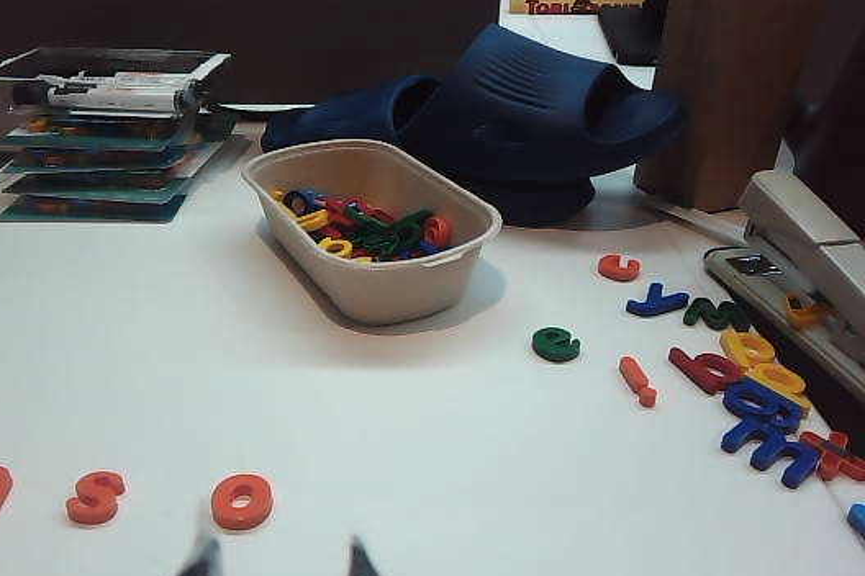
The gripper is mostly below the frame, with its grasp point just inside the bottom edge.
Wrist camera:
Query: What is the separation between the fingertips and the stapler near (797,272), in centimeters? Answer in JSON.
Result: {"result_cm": 39.4}
